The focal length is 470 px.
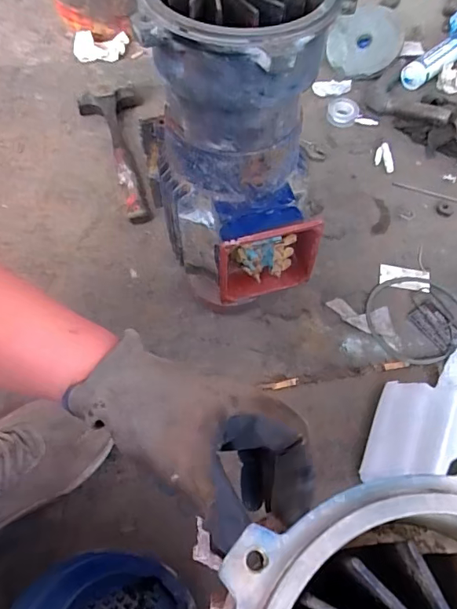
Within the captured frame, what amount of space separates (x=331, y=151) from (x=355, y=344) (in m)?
0.410

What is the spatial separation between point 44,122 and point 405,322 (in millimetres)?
758

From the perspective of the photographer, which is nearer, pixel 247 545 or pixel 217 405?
pixel 247 545

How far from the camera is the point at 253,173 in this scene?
0.453 meters

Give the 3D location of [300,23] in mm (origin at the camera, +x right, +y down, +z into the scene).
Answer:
(53, -208, 346)

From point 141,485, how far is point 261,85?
0.472m

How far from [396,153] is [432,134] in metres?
0.072

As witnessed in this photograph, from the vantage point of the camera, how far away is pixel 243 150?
0.439m

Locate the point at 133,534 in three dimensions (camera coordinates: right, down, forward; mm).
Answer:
(-113, 274, 561)

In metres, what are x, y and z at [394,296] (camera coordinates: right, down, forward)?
(0.264, -0.013, 0.736)

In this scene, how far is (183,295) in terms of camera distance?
727 mm

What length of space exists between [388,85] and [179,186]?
0.693 m

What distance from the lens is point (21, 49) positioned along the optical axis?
3.389 feet

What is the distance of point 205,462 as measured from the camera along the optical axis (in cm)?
28.3

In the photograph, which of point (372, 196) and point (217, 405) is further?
point (372, 196)

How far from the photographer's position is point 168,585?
52.9 centimetres

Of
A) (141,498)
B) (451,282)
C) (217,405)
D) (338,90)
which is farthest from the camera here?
(338,90)

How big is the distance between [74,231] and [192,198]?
36.8 centimetres

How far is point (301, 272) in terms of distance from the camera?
515 millimetres

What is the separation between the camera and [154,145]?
0.577 m

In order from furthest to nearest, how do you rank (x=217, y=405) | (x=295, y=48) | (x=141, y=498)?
(x=141, y=498)
(x=295, y=48)
(x=217, y=405)

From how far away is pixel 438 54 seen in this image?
95.3 cm

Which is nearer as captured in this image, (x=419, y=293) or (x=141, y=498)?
(x=141, y=498)
